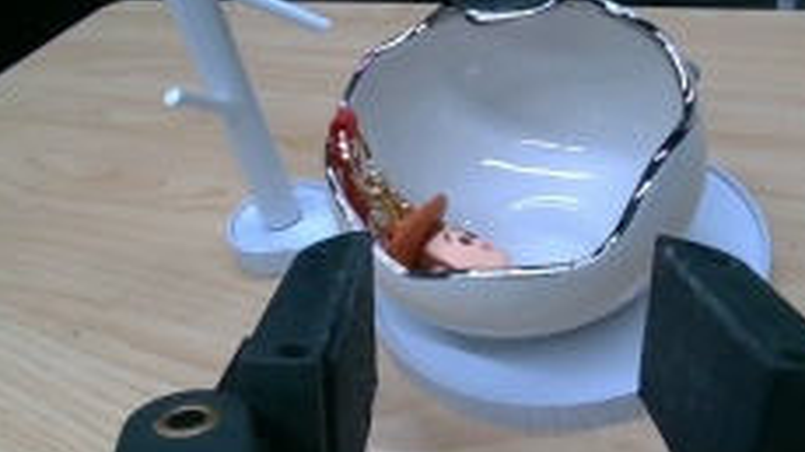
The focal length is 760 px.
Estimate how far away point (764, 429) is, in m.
0.08
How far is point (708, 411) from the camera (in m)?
0.09
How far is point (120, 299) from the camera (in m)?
0.38
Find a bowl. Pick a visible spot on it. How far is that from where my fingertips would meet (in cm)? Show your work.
Where the fingertips would meet: pixel (509, 328), depth ≈ 11.2 cm
Bowl: pixel (516, 162), depth ≈ 32.5 cm
Ahead = object depth - fingertip depth = 32.5 - 11.2 = 21.3 cm
Right of the fingertips ≈ 2.0 cm
Down from the fingertips ≈ -5.5 cm
Straight-line distance = sqrt(ahead^2 + right^2 + down^2) = sqrt(21.3^2 + 2.0^2 + (-5.5)^2) = 22.1 cm
